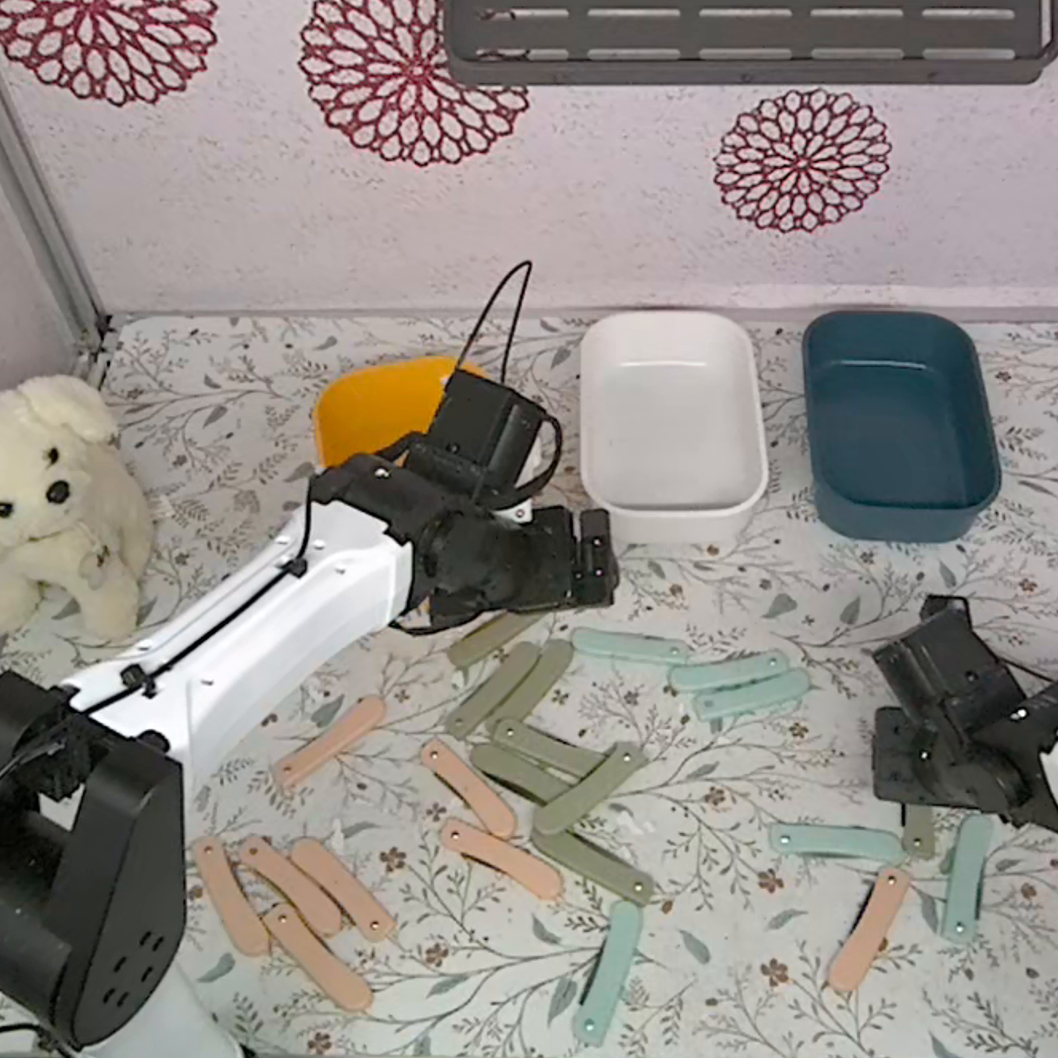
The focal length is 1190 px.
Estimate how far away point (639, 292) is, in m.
1.260
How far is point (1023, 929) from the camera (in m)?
0.850
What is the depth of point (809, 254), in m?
1.231
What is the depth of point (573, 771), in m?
0.918
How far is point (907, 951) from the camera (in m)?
0.841
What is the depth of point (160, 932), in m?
0.484
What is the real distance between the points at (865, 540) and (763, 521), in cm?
9.2
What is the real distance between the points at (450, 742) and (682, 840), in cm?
19.6
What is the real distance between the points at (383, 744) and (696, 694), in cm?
25.4
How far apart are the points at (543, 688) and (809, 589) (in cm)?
24.9
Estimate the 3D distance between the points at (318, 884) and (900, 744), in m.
0.430
